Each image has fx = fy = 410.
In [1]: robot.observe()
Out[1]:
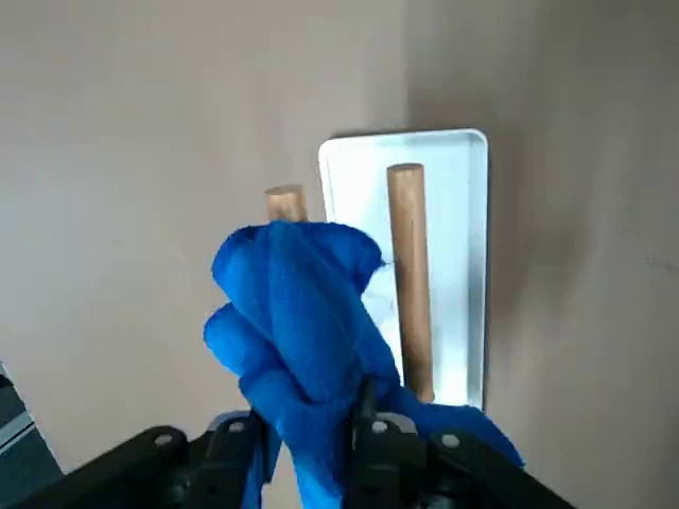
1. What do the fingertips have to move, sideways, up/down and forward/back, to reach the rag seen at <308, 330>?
Go 0.0 in to the left, 1.4 in up and 1.3 in back.
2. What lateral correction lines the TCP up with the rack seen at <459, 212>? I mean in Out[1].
Approximately 3.2 in to the right.
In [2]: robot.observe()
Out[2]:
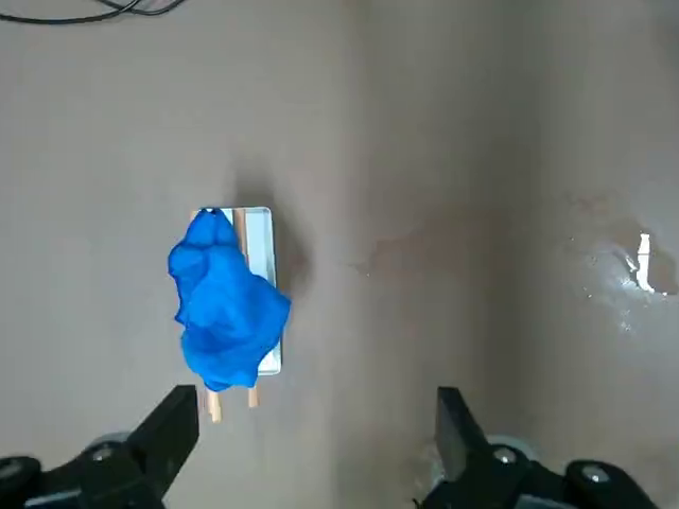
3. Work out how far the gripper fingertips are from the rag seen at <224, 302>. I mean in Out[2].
About 11.5 in from the rag seen at <224, 302>.
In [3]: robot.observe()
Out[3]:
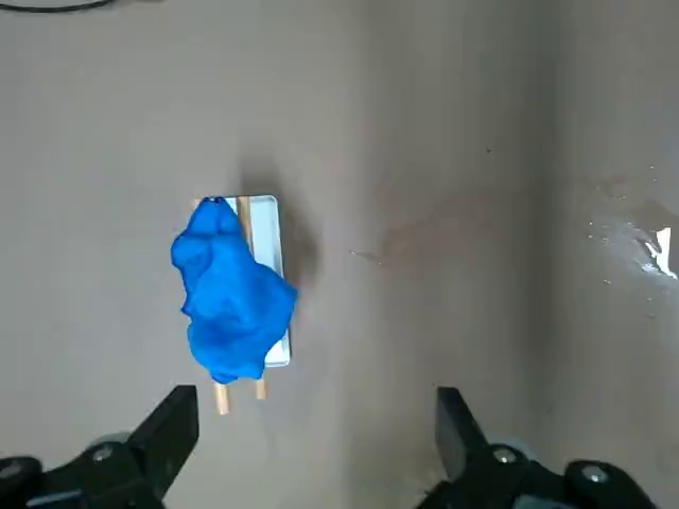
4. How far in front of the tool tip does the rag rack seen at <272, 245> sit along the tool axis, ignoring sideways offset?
Looks like 16.1 in.
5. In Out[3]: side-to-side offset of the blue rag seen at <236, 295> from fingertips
It comes to 4.0 in to the left.
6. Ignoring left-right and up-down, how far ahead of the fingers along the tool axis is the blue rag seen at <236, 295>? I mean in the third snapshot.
The blue rag seen at <236, 295>: 10.0 in.
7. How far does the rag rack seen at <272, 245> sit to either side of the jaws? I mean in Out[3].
I'd say 3.7 in to the left.
